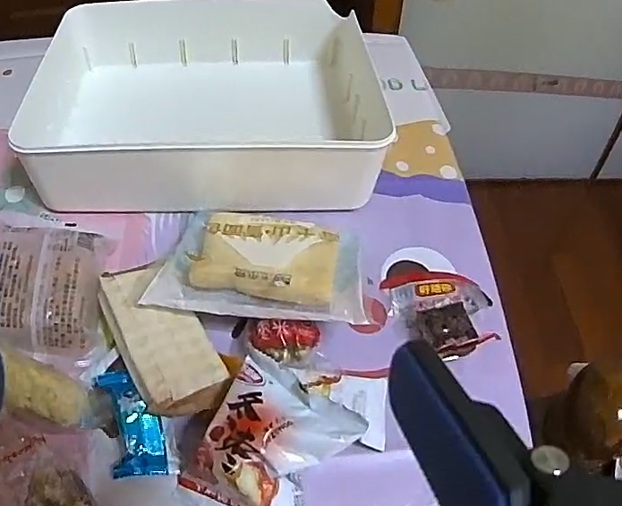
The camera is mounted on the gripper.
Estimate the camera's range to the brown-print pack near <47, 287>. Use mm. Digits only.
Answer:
346
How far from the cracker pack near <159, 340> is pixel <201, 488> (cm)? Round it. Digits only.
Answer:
10
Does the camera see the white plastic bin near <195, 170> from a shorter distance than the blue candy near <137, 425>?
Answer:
No
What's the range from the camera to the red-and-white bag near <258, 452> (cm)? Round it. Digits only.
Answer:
29
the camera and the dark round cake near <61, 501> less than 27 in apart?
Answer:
Yes
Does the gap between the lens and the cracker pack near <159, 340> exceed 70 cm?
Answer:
No
